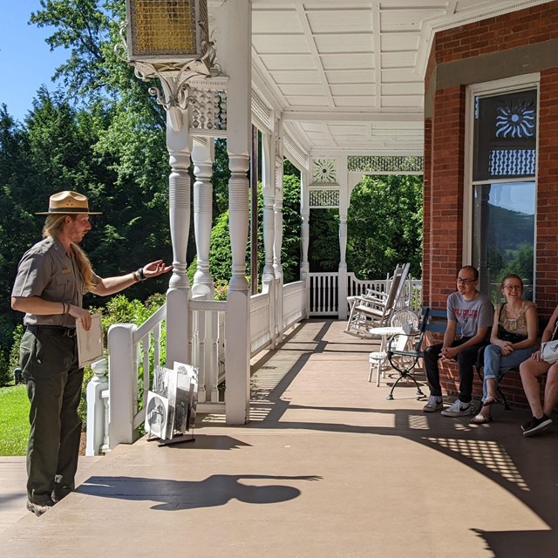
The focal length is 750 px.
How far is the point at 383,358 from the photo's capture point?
782cm

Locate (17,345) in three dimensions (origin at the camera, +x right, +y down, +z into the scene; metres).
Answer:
(-7.46, 1.90, 21.48)

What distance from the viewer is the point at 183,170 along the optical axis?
20.2ft

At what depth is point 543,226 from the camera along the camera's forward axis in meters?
6.38

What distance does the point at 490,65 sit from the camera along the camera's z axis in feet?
22.2

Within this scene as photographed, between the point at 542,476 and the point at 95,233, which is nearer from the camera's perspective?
the point at 542,476

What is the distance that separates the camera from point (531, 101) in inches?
261

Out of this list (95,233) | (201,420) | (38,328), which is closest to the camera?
(38,328)

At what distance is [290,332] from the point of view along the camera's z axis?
13500 mm

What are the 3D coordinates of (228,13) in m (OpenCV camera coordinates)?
(-0.39, -2.09, 5.94)

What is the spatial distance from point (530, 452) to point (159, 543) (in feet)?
8.96

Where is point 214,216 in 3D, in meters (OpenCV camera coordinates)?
(-2.52, -2.45, 29.64)

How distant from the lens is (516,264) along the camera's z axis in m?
6.80

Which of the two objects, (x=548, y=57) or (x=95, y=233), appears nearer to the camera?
(x=548, y=57)

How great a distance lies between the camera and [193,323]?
679cm

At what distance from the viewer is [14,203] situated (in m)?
28.9

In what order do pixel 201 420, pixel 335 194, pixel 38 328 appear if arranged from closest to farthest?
pixel 38 328 < pixel 201 420 < pixel 335 194

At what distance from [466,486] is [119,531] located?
2.00 meters

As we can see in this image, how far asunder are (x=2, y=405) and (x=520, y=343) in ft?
35.2

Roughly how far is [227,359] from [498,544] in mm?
2930

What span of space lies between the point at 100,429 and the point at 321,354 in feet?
15.3

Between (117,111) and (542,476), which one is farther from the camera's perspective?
(117,111)

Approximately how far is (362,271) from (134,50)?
22.6 meters
